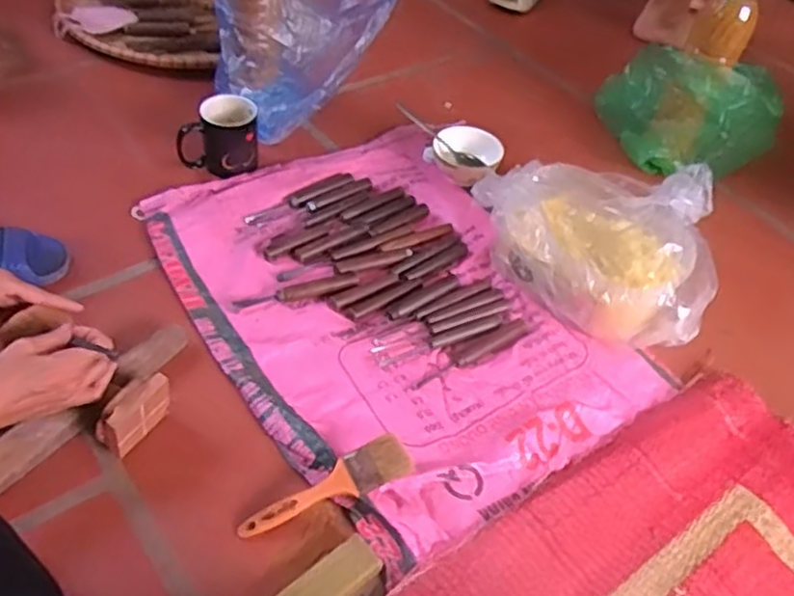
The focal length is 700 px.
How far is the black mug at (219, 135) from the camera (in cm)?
102.1
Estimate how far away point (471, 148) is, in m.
1.06
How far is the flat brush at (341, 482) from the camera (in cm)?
70.3
